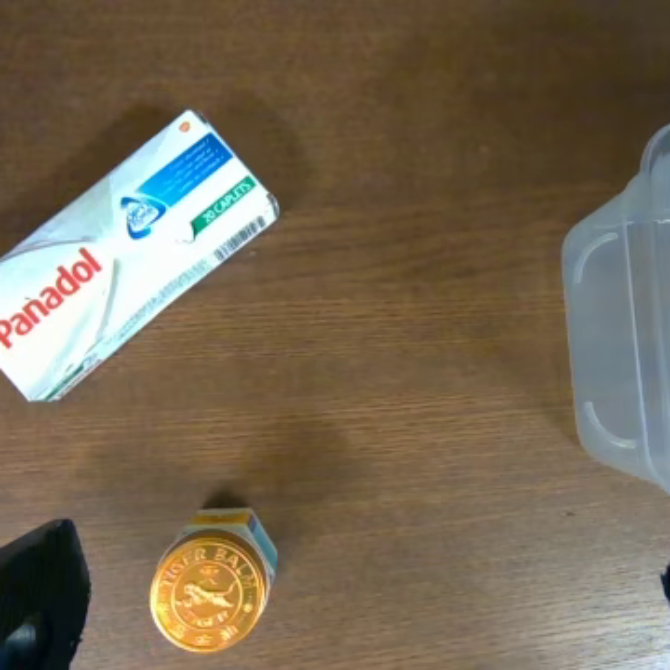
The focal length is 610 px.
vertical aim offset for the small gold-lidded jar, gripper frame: down by 91 millimetres
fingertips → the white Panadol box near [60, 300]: 185 millimetres
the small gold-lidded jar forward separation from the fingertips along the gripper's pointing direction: 76 millimetres
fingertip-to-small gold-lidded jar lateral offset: left by 56 millimetres
